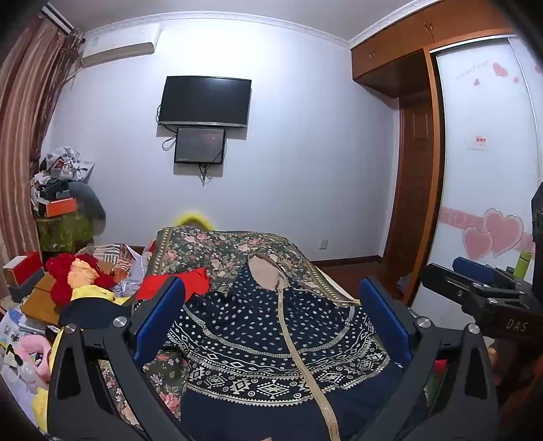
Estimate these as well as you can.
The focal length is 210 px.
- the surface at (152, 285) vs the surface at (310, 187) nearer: the surface at (152, 285)
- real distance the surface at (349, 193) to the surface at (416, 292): 1.20 metres
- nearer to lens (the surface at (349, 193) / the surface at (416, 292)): the surface at (416, 292)
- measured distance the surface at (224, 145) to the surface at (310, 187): 0.85 metres
